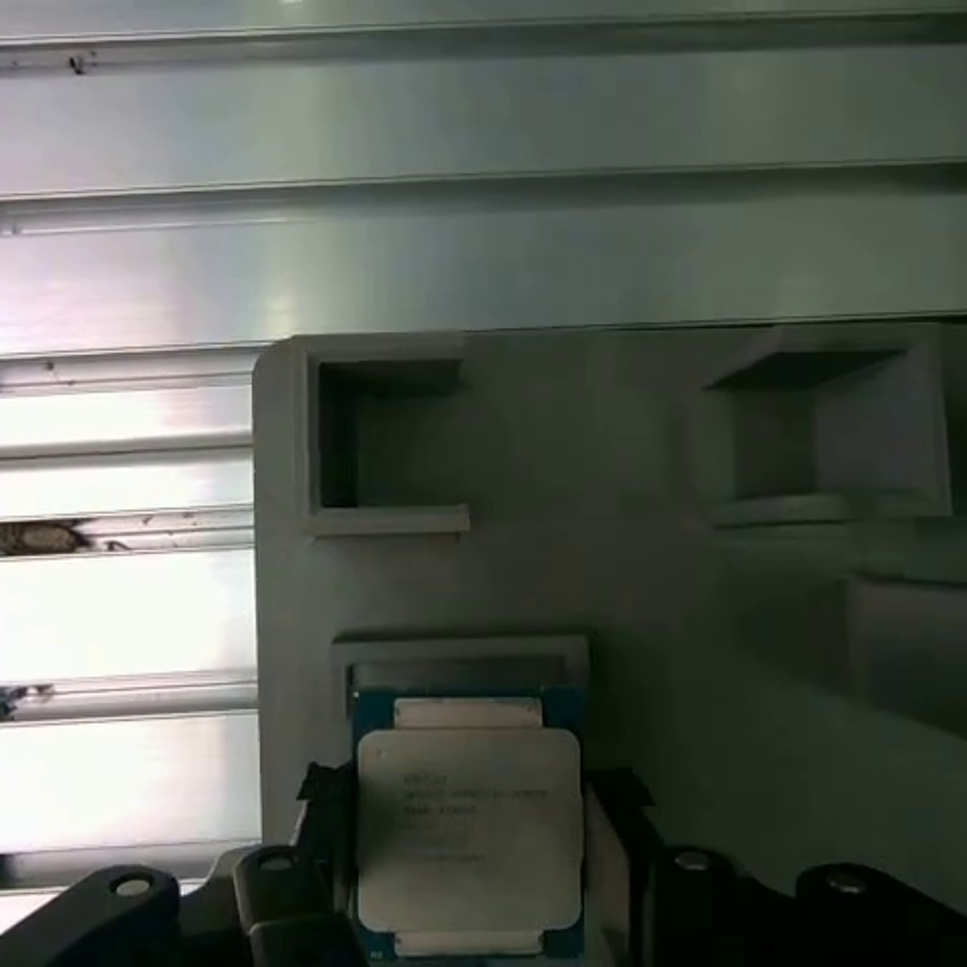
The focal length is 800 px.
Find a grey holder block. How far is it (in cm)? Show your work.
Location: (829, 413)
Endpoints: (716, 428), (943, 416)
Apparent size = sqrt((943 - 716)^2 + (428 - 416)^2) = 227 px
Real size ≈ 4.9 cm
Distance from the camera = focal length * real size / apparent size = 800 * 4.9 / 227 = 17.3 cm
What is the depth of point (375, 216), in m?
0.198
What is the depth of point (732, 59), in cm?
20.1
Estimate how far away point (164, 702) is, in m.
0.193
